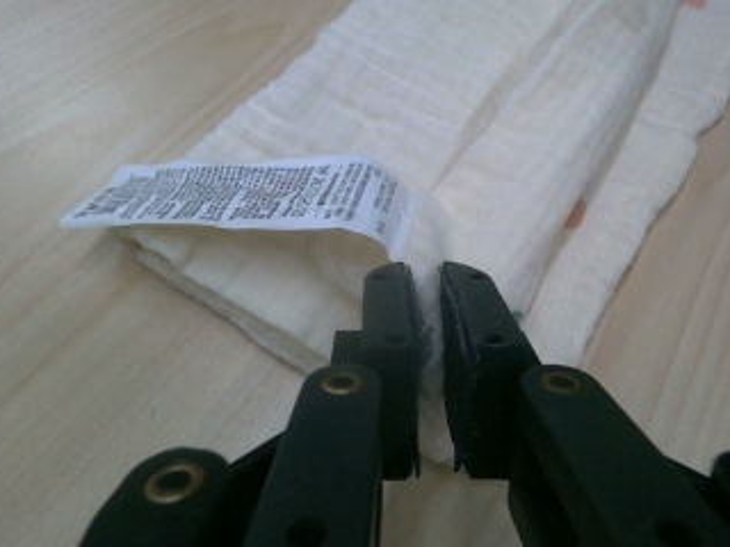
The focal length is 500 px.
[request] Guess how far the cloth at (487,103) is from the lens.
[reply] 17.0 cm, roughly.
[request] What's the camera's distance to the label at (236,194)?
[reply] Its depth is about 12.1 cm.
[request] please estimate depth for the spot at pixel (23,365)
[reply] The camera is 12.5 cm from the spot at pixel (23,365).
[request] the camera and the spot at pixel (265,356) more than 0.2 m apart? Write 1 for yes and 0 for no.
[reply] 0
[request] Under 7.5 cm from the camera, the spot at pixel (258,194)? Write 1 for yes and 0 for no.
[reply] 0
